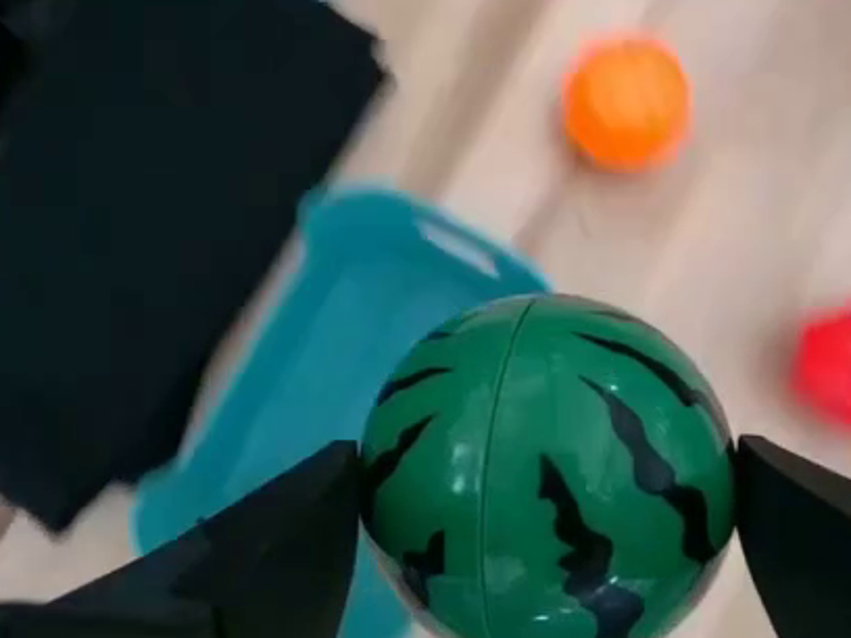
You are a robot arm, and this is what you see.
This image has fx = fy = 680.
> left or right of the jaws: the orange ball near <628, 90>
right
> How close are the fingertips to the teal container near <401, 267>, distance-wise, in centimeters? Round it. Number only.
19
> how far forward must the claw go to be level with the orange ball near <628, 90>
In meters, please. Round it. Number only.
0.19
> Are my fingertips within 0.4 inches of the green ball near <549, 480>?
no
